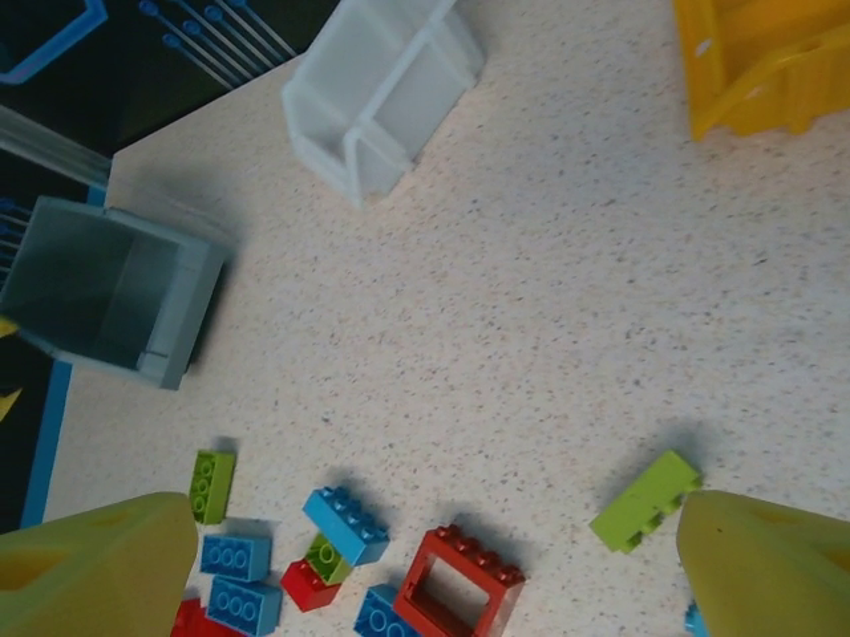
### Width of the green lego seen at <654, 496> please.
about 26mm

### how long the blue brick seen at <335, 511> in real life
about 69mm

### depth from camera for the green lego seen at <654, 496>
about 279mm

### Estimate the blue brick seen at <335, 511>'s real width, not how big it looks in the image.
about 30mm

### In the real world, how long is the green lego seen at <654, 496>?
about 62mm

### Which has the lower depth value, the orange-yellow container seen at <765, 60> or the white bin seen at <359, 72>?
the orange-yellow container

